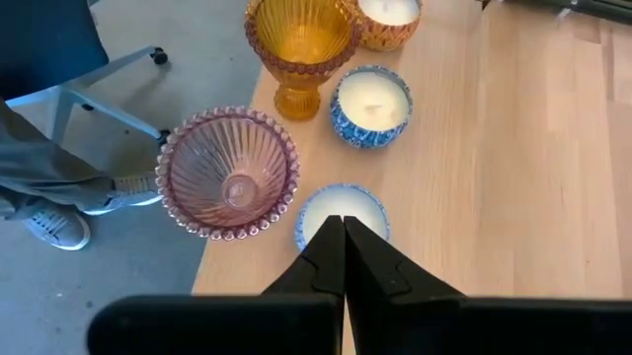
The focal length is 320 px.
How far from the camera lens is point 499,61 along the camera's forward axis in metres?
0.49

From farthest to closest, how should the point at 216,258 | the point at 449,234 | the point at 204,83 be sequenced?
1. the point at 204,83
2. the point at 449,234
3. the point at 216,258

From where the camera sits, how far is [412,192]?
0.26 meters

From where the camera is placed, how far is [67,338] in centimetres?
98.0

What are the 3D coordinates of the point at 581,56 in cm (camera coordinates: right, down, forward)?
(43.0, -19.4, 51.2)

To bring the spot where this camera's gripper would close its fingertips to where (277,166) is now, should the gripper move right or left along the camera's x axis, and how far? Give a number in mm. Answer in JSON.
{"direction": "left", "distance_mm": 30}

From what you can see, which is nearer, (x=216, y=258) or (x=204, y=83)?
(x=216, y=258)

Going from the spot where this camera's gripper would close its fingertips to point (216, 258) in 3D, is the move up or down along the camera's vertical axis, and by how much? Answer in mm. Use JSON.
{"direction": "down", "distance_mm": 39}

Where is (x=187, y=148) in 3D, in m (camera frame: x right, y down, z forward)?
(-0.065, -0.015, 0.164)

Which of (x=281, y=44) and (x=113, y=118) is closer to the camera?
(x=281, y=44)

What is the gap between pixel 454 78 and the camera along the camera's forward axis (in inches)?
11.60

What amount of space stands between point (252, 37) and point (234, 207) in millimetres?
97

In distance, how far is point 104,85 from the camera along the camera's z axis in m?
1.32

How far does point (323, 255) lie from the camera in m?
0.07

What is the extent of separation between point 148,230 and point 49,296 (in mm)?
343

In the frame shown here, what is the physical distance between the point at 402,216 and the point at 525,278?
0.26 meters

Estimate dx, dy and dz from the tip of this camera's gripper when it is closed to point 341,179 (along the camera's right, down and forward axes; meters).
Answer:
(0.010, -0.016, 0.144)

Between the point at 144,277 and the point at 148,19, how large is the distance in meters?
1.14

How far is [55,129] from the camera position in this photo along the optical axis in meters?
1.08

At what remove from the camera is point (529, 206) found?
0.42m

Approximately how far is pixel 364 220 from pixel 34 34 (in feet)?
3.40

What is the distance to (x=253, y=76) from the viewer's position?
140.6cm

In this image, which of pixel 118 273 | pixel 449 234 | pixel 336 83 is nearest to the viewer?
pixel 449 234

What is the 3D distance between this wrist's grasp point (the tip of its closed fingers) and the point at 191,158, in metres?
0.10

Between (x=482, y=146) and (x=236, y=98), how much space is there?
1.12 meters

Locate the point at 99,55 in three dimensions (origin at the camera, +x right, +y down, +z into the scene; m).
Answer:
(-0.574, -0.324, 0.847)

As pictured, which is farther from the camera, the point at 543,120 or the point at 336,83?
the point at 543,120
